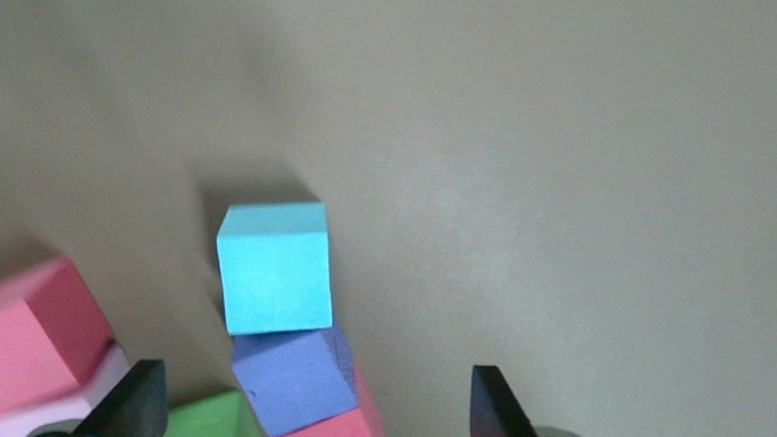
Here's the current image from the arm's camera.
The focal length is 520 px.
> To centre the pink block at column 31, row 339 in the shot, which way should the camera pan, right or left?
Left.
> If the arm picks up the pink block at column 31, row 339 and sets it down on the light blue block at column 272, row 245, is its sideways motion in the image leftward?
No.
